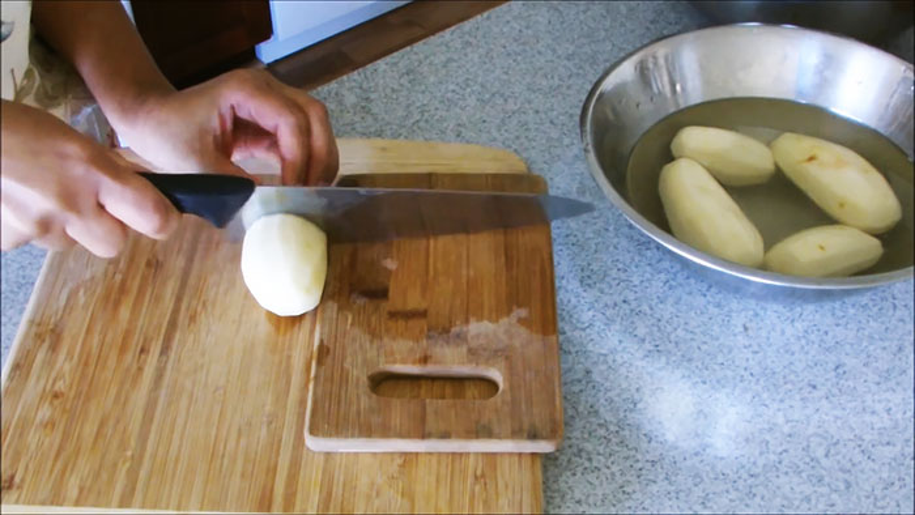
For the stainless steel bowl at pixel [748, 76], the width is 253 mm.
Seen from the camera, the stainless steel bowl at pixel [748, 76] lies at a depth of 964 mm.
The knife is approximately 36 mm in width.
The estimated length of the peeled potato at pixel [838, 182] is 104 mm.
